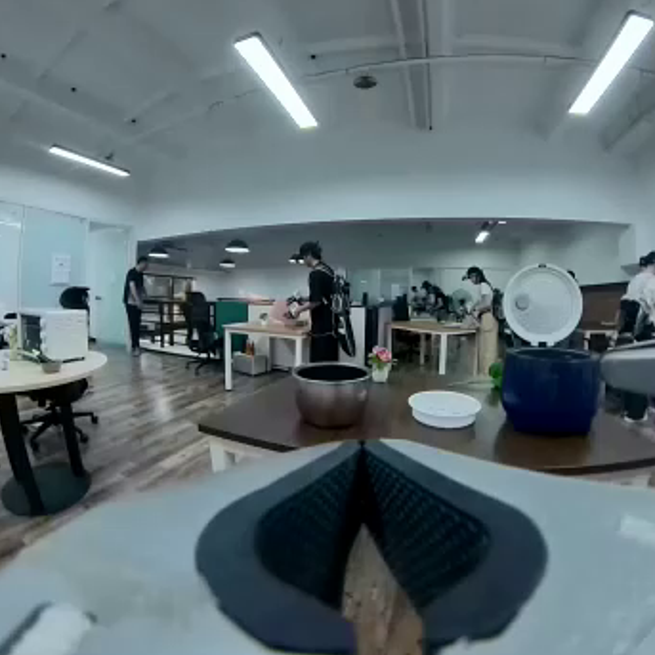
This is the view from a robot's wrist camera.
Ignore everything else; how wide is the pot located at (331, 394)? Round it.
Probably around 7 inches.
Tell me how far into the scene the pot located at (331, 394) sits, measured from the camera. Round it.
Its depth is about 28 inches.
